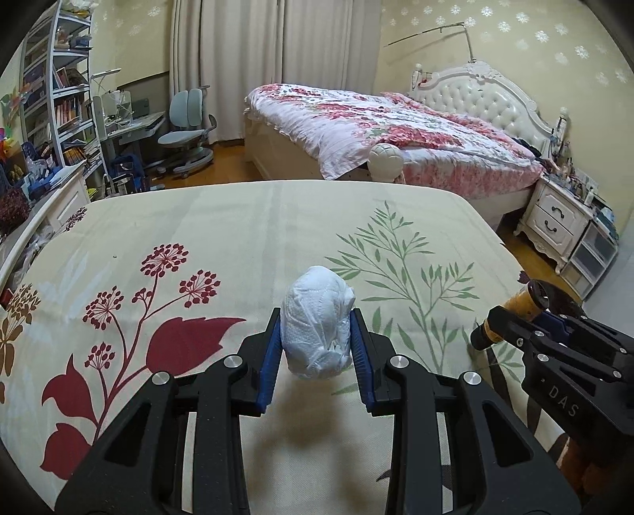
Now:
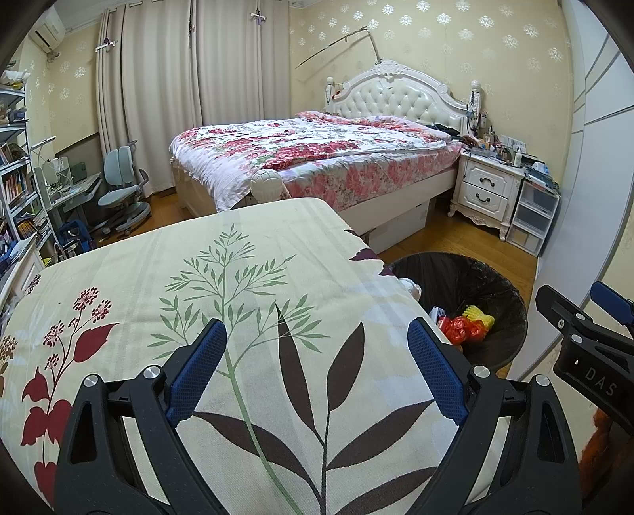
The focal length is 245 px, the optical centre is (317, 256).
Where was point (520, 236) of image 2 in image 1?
[573, 275]
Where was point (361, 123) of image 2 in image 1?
[448, 118]
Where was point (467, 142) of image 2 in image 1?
[547, 166]
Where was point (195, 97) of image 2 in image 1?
[277, 54]
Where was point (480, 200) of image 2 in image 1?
[547, 228]
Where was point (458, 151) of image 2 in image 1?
[538, 174]
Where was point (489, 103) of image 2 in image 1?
[572, 133]
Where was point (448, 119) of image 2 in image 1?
[532, 137]
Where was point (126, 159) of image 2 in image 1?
[196, 102]
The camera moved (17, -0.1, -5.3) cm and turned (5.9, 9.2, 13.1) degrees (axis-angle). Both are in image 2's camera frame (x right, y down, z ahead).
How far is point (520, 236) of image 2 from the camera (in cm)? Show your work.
In image 1: (573, 275)
Lens distortion: too large to triangulate
Depth by eye ≈ 138.6 cm
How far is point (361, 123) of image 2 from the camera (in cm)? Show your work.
In image 1: (448, 118)
Lens distortion: too large to triangulate
Depth by eye ≈ 187.5 cm
